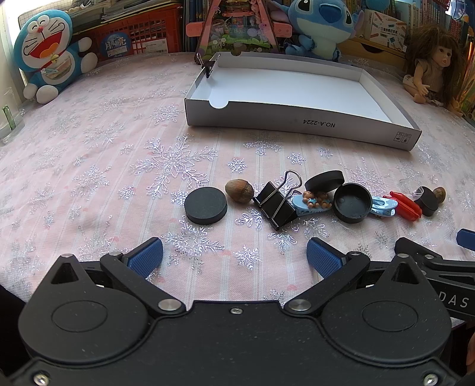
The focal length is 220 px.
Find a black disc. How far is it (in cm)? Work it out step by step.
Position in the image: (205, 206)
Edges: (185, 210), (226, 201)
Size in pixels = √((226 - 185)² + (210 - 201)²) = 42 px
Real size ≈ 3.3 cm
Distance from the camera = focal length × real size / size in pixels = 220 × 3.3 / 42 = 17.3 cm
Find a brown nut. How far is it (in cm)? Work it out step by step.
Position in the image: (239, 191)
Edges: (225, 191), (253, 191)
Size in pixels = 253 - 225 = 28 px
Real size ≈ 2.2 cm
Distance from the camera = focal length × real size / size in pixels = 220 × 2.2 / 28 = 17.3 cm
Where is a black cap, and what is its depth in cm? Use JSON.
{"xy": [353, 202], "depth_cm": 16.6}
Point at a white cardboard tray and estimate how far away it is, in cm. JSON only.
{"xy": [297, 118], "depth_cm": 22.6}
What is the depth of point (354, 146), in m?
0.232
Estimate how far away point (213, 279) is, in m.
0.138
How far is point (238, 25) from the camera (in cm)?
37.1
